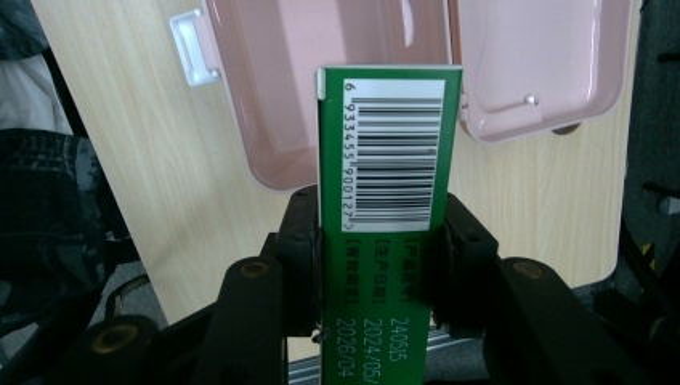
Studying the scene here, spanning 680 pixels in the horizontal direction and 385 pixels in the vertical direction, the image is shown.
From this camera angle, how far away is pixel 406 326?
0.294 ft

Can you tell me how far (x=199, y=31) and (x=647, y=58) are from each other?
1398 mm

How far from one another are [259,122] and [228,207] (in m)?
0.100

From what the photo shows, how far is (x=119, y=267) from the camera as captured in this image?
1058 mm

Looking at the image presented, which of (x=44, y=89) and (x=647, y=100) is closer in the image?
(x=44, y=89)

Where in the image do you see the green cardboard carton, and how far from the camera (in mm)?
(385, 210), 81 mm

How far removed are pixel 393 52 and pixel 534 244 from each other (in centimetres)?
31.1

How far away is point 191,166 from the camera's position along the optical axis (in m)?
0.366

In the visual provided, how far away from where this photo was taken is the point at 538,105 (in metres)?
0.296

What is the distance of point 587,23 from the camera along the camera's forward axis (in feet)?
0.947

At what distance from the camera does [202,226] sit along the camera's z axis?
1.270ft

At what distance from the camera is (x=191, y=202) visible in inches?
14.87

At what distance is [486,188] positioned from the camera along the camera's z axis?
42.3 centimetres

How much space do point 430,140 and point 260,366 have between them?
0.054m

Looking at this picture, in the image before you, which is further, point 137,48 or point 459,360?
point 459,360

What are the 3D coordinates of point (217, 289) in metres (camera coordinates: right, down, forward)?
(-0.145, 0.116, 0.413)

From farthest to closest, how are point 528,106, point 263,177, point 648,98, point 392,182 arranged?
1. point 648,98
2. point 528,106
3. point 263,177
4. point 392,182

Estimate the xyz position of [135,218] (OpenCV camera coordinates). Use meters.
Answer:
(-0.220, 0.029, 0.374)
